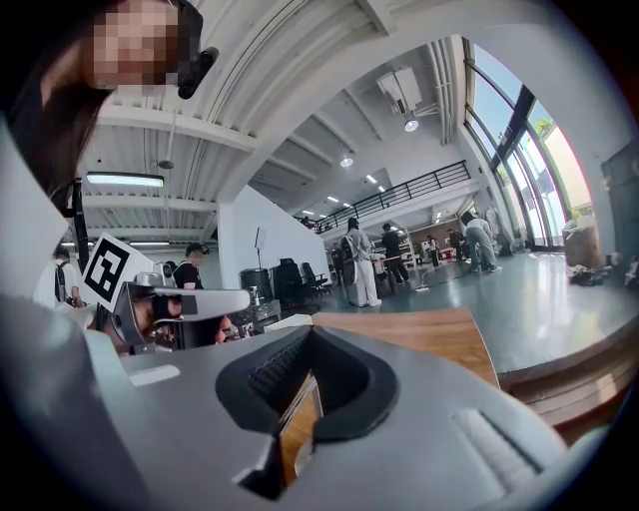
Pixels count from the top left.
**Q: distance between point [340, 148] and point [186, 228]?
1. 22.7 feet
2. 49.2 feet**
1

**Point [264, 284] nearer to the lens than point [279, 124]?
1. No
2. Yes**
1

**Does the camera see point [186, 228] from a shorter distance than point [340, 148]?
1. No
2. Yes**
2

**What is the range offset of point [289, 145] behind point [192, 301]?
1. 33.9 feet
2. 8.7 feet
3. 67.0 feet
4. 17.2 feet**
4

**Checking: how far is point [227, 141] from my camera right now?
1. 2.3 feet
2. 9.2 feet
3. 4.6 feet**
3

**Quick check: how far is point [289, 145] from point [227, 141]?
1. 16.3 feet
2. 8.6 feet
3. 30.6 feet**
1

